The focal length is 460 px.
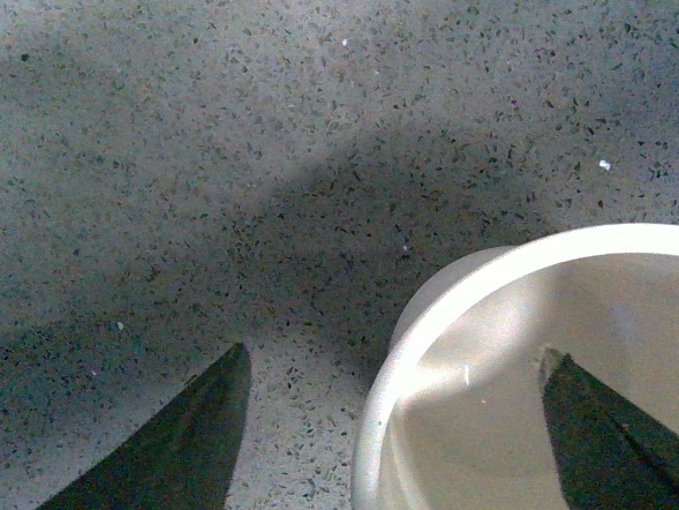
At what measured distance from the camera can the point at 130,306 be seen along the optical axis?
0.167 m

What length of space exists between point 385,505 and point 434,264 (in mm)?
83

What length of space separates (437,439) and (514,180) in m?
0.091

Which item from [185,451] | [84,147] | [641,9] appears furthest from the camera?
[84,147]

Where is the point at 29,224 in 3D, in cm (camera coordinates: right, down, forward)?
(-11.7, -1.1, 17.4)

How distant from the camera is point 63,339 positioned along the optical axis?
0.559 ft

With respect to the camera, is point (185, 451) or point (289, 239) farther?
point (289, 239)

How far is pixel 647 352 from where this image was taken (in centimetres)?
13.4

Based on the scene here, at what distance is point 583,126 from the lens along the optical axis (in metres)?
0.152

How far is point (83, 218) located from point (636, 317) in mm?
190

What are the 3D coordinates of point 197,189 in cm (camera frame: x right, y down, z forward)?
(-5.1, -2.3, 16.6)

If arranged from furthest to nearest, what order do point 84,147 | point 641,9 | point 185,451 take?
point 84,147 > point 641,9 > point 185,451

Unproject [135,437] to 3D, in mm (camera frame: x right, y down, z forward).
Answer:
(-32, 28, 71)

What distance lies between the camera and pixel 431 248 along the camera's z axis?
15.5 centimetres

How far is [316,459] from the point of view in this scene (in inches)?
6.18

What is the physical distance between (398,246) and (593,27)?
0.099m

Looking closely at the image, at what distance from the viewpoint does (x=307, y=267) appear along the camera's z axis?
0.160 metres

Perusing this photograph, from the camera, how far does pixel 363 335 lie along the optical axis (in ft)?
0.513

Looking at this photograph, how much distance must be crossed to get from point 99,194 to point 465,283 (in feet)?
0.479

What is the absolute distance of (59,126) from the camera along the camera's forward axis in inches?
6.87

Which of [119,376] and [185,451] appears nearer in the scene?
[185,451]

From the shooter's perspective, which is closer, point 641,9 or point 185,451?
point 185,451

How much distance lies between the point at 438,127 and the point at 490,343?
0.075 meters
